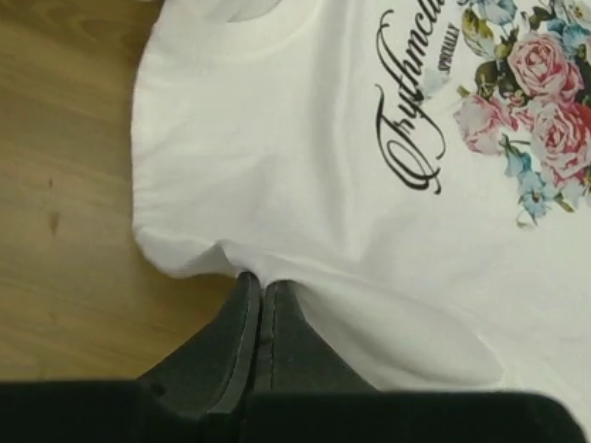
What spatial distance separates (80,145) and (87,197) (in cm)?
3.4

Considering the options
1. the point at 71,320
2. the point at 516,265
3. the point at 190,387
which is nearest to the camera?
the point at 190,387

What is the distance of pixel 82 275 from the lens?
13.47 inches

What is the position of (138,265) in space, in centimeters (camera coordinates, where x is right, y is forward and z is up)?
(-10.0, 35.2, -2.8)

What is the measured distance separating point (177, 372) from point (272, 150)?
307 millimetres

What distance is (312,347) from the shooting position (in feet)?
0.306

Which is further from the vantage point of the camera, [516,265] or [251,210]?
[516,265]

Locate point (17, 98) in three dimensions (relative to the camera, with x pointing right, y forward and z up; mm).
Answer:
(-174, 342, 77)

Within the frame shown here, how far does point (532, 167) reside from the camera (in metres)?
0.447

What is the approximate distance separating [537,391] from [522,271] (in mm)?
91

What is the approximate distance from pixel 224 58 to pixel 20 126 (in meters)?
0.138

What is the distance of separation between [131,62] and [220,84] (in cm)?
6.0

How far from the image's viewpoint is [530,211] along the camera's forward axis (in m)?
0.440

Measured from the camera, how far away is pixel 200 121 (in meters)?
0.369

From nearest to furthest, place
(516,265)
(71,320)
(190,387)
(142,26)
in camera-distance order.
(190,387) → (71,320) → (142,26) → (516,265)

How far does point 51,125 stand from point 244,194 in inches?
5.09

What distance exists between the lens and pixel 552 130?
0.457 m

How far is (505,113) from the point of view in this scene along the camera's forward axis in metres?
0.444

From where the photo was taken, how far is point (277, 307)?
0.115 m

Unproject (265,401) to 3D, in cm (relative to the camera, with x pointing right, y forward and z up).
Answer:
(-0.2, 3.4, -1.1)

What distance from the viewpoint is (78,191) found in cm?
34.6

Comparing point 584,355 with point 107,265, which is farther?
point 584,355
